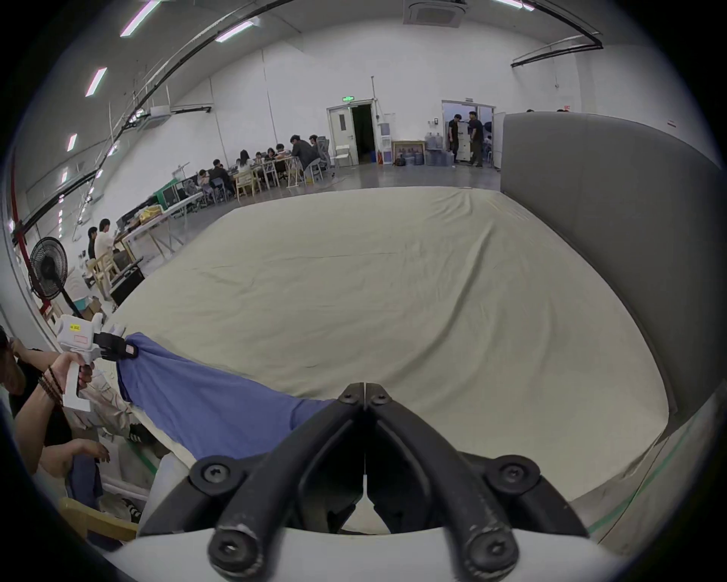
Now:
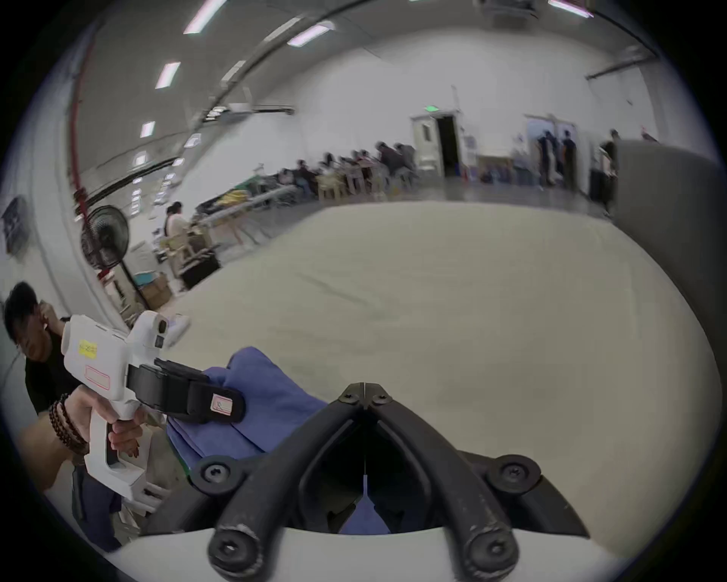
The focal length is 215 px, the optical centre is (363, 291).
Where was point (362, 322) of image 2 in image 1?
[235, 297]
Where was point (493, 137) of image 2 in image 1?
[408, 123]
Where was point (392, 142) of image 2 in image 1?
[307, 135]
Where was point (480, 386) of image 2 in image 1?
[299, 325]
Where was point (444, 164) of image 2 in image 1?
[358, 152]
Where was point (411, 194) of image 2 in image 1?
[325, 185]
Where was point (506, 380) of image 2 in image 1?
[319, 320]
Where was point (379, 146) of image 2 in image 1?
[294, 139]
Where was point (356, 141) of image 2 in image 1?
[273, 136]
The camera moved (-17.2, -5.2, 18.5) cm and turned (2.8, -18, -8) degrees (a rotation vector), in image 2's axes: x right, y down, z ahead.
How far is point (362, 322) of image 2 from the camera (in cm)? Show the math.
Same point in image 1: (235, 297)
Lens distortion: too large to triangulate
Depth ≈ 42.6 cm
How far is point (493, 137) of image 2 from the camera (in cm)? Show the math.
Same point in image 1: (408, 123)
Lens distortion: too large to triangulate
Depth ≈ 439.6 cm
